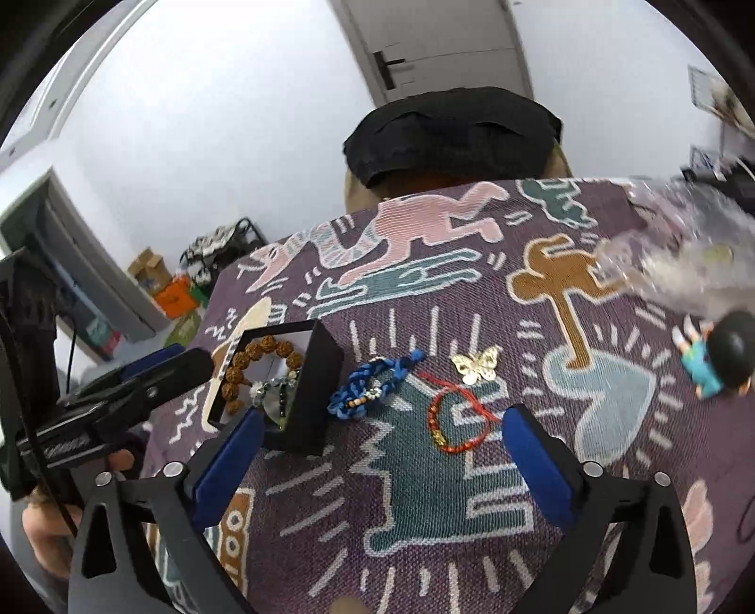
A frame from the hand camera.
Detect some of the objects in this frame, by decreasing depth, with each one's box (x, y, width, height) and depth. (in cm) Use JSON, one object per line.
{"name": "orange box", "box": [153, 276, 46, 43], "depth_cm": 211.0}
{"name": "cardboard box", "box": [127, 248, 45, 48], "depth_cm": 183.4}
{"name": "brown wooden bead bracelet", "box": [221, 335, 83, 80], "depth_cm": 25.7}
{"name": "gold butterfly", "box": [451, 346, 48, 39], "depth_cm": 24.4}
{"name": "blue braided bracelet", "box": [327, 349, 98, 71], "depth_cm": 24.2}
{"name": "black box", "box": [208, 320, 136, 135], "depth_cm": 22.2}
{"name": "red beaded bracelet", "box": [416, 372, 84, 82], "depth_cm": 21.2}

